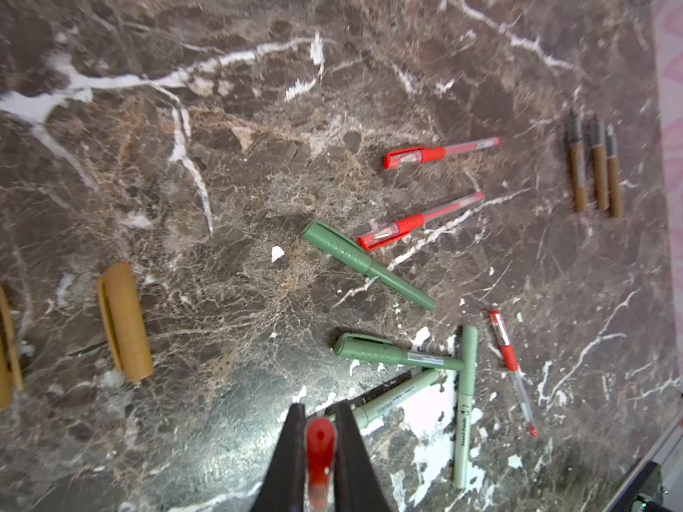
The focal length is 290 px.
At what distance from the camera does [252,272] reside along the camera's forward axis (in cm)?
18.4

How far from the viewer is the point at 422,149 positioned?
0.837ft

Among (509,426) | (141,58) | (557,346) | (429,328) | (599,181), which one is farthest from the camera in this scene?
(599,181)

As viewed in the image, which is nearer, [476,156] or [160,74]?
[160,74]

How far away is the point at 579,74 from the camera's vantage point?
41.0 centimetres

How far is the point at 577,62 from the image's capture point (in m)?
0.41

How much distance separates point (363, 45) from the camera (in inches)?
9.13

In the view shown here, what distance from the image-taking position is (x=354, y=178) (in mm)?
226

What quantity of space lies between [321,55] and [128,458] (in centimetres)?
27.2

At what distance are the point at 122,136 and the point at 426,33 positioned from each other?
26.4 cm

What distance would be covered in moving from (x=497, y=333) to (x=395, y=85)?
245 millimetres

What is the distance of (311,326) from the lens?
0.676 feet

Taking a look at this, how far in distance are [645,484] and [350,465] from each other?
26.48 inches

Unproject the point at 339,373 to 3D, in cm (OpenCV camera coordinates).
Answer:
(-0.2, 8.3, 21.7)

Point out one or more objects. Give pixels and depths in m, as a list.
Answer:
- stubby red cap (320, 447): 0.077 m

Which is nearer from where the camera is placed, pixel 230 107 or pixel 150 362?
pixel 150 362

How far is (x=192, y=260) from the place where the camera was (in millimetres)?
166

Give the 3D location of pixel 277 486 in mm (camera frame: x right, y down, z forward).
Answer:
(-14, 46, 61)
